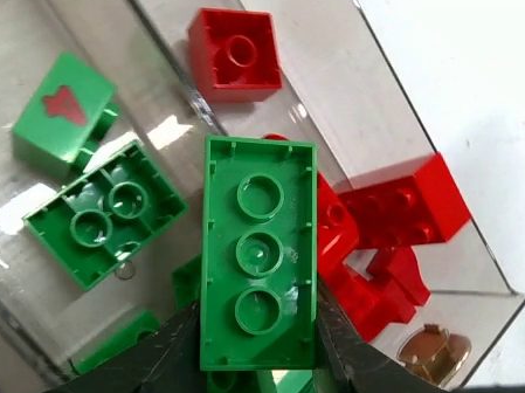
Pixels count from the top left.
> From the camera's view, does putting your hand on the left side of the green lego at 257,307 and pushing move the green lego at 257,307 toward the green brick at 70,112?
No.
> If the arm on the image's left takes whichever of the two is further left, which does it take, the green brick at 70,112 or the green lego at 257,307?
The green brick.
